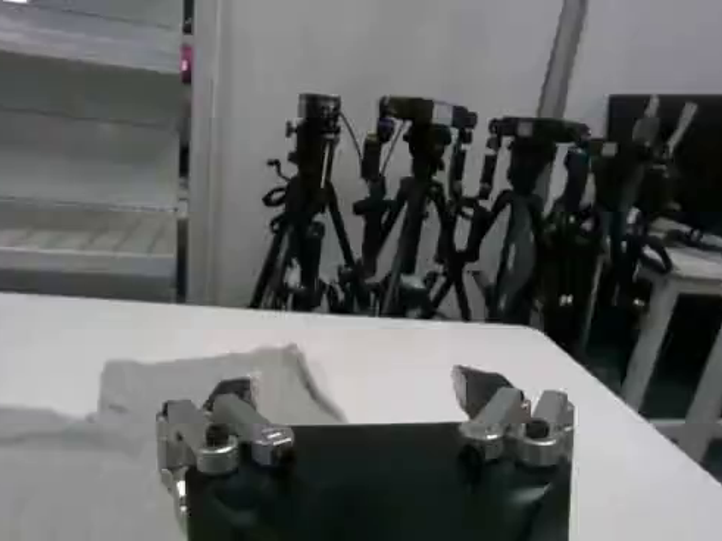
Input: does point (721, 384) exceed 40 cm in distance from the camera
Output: Yes
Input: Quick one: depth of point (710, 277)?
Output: Roughly 116.9 cm
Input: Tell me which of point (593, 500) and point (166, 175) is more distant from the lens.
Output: Point (166, 175)
